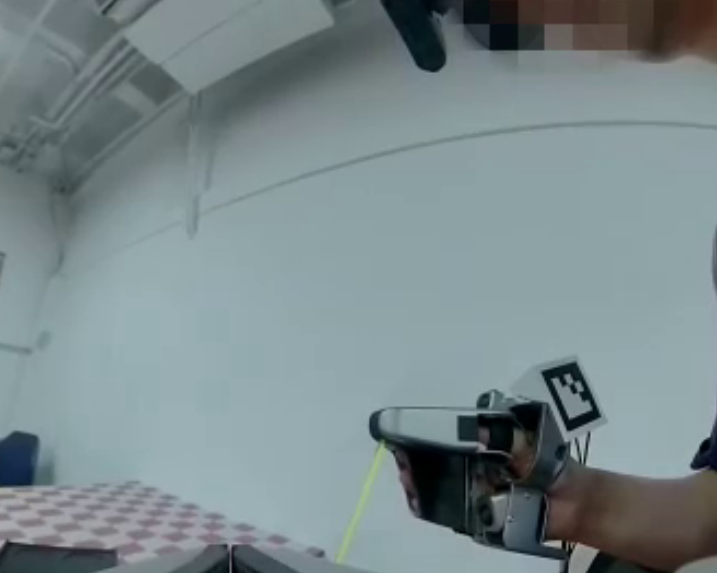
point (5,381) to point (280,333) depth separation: 0.36 m
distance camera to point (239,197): 1.51 m
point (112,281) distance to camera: 1.69 m
